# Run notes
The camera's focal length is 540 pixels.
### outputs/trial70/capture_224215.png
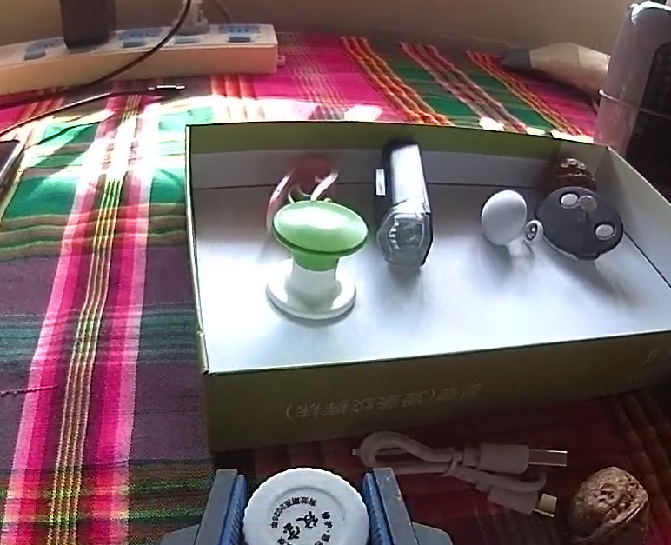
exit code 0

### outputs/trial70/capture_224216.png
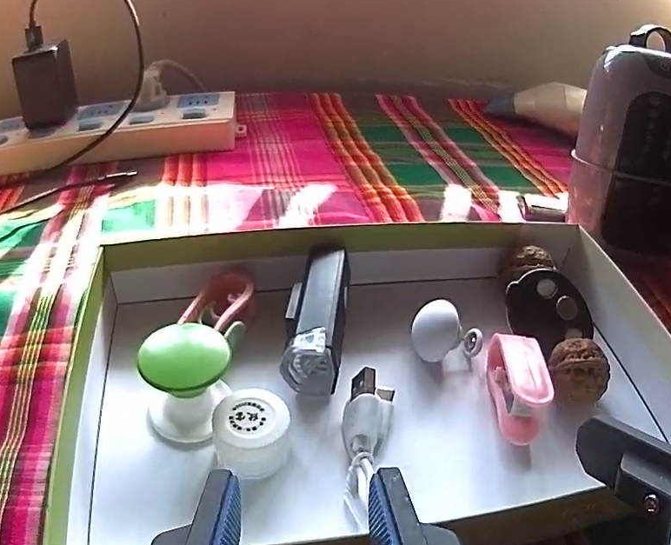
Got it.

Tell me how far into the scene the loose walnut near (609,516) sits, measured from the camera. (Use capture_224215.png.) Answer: Roughly 12.3cm
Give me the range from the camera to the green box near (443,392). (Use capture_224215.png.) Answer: Roughly 15.3cm
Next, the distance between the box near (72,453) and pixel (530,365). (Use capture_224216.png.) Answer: Roughly 17.1cm
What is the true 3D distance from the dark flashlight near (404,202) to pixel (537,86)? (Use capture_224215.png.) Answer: Roughly 37.8cm
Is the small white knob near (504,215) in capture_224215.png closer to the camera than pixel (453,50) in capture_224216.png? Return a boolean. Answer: True
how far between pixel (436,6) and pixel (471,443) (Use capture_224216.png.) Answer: Roughly 48.1cm
